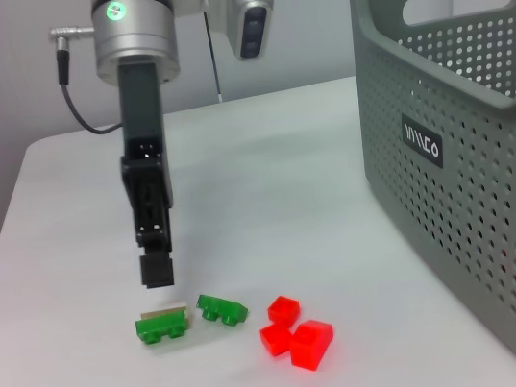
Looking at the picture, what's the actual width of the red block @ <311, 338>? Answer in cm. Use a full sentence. The red block @ <311, 338> has a width of 2.2cm.
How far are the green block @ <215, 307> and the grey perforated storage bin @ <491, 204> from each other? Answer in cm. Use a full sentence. The estimated distance from the grey perforated storage bin @ <491, 204> to the green block @ <215, 307> is 19.1cm.
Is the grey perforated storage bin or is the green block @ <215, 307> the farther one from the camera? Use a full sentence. Of the two, the grey perforated storage bin and the green block @ <215, 307>, the farther is the green block.
